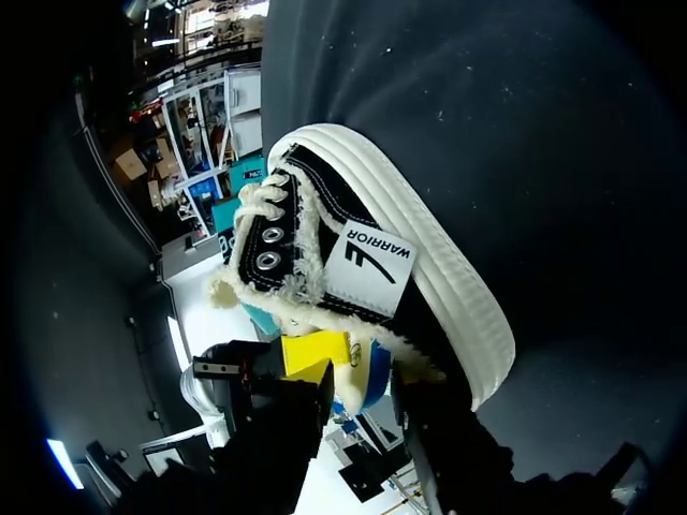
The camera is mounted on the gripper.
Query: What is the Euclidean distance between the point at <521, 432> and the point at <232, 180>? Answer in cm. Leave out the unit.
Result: 178.4
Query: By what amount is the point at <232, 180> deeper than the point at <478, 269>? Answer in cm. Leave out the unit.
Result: 123.6
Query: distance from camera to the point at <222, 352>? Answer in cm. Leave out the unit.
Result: 15.9
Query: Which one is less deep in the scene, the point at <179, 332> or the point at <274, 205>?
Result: point at <274, 205>
